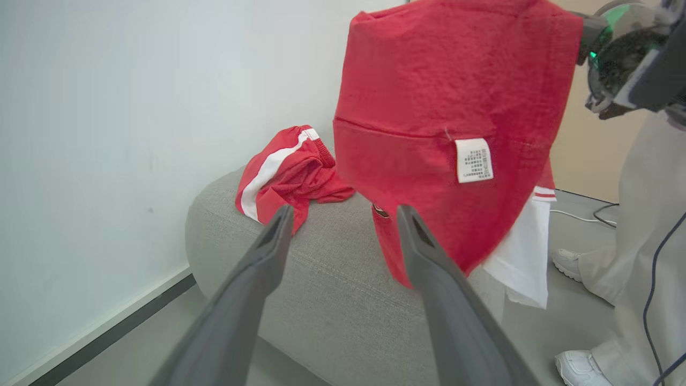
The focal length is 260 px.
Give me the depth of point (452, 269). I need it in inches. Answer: about 3.1 in
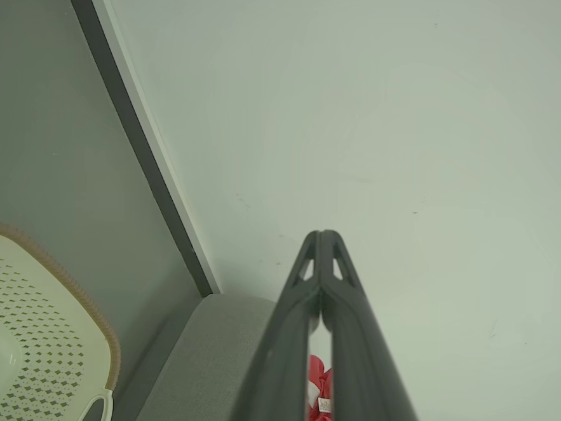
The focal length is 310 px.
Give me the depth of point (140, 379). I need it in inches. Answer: about 25.7 in
